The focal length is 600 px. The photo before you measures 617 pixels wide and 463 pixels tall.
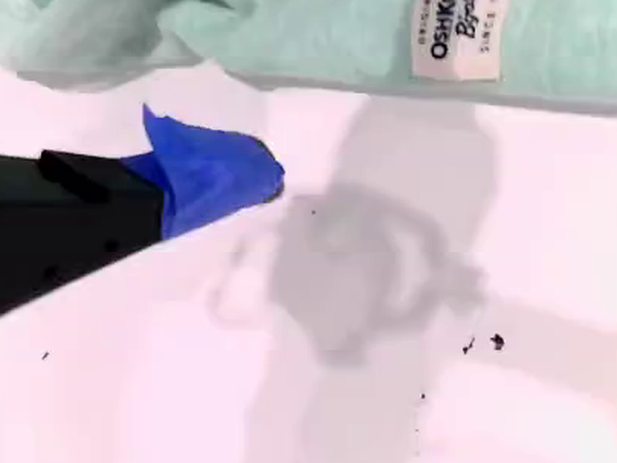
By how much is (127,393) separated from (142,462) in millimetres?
24

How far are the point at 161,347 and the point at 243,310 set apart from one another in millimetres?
41

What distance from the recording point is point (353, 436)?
5.97 inches

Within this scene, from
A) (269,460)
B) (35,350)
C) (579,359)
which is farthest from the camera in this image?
(35,350)

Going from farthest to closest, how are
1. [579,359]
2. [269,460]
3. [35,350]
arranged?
1. [35,350]
2. [269,460]
3. [579,359]

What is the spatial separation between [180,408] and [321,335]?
65mm

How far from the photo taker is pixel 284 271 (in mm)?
160

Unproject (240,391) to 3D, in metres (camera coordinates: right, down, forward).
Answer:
(-0.020, 0.046, 0.175)

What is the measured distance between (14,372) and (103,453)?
0.221 feet

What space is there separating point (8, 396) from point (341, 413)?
0.601ft

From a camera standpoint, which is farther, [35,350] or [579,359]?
[35,350]

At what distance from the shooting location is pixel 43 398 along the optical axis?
24.7cm

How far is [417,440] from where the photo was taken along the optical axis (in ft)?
0.462

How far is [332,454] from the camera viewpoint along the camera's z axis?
0.157 meters

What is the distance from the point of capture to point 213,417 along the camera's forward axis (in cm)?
18.3

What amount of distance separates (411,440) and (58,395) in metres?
0.158

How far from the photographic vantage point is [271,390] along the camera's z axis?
0.548 ft

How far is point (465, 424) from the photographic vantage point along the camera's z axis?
0.438 feet

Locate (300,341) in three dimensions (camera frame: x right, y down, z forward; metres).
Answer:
(-0.002, 0.029, 0.159)

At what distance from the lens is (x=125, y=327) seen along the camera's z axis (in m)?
0.207

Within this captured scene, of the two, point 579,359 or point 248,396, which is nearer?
point 579,359

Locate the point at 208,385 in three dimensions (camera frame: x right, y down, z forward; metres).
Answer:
(-0.030, 0.047, 0.183)
